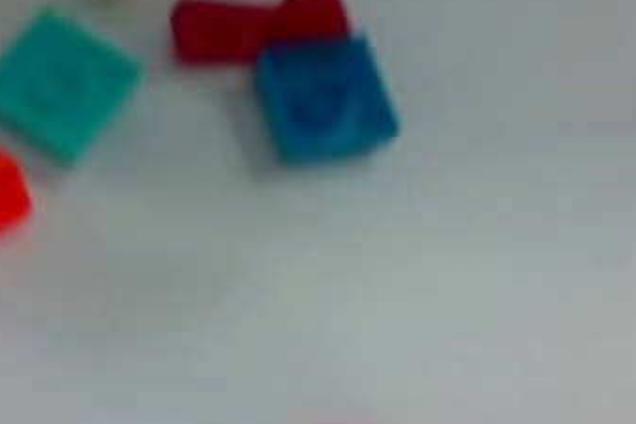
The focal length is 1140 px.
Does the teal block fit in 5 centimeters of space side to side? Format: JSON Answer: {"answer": true}
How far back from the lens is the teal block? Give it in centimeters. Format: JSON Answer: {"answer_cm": 29.6}
